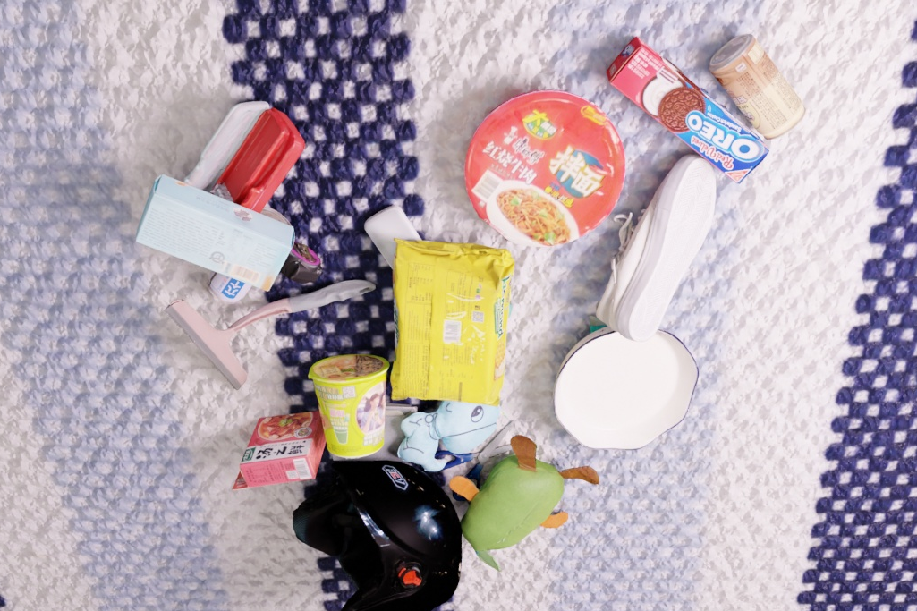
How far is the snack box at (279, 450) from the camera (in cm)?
119.9
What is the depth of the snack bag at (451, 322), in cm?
108.7
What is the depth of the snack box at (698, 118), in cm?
97.1
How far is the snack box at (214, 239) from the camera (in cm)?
99.6
